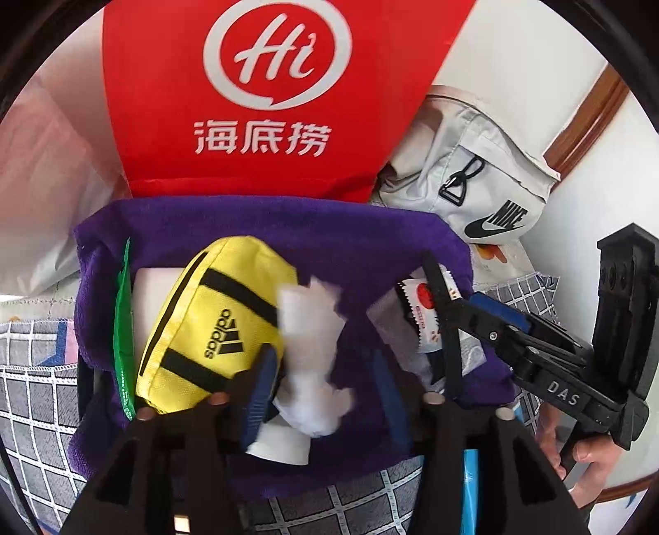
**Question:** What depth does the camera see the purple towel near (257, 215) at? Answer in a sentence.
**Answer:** From the lens, the purple towel near (257, 215) is about 7.8 inches away.

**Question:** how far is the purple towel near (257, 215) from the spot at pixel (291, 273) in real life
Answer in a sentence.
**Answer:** Taking depth into account, the spot at pixel (291, 273) and the purple towel near (257, 215) are 3.4 inches apart.

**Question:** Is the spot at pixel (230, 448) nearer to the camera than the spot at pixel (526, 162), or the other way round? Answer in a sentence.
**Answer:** Of the spot at pixel (526, 162) and the spot at pixel (230, 448), the shallower in depth is the spot at pixel (230, 448).

